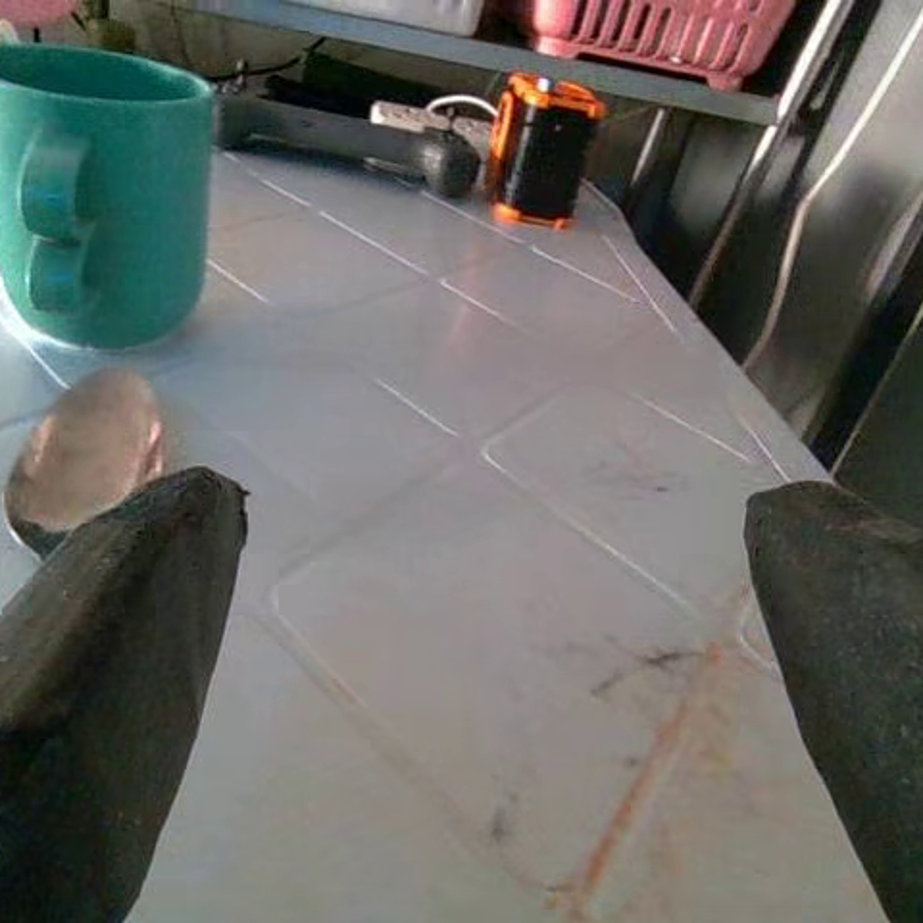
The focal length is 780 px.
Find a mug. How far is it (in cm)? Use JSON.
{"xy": [89, 143], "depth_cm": 23.7}
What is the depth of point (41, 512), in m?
0.207
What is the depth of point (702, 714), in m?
0.206
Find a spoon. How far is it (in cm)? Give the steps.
Pixel: (97, 447)
Endpoints: (5, 508), (156, 402)
Span in pixels = sqrt((156 - 5)^2 + (508 - 402)^2) = 184 px
True span: about 5.1 cm
Distance = focal length * true span / span in pixels = 780 * 5.1 / 184 = 21.6 cm
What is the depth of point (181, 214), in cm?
27.2
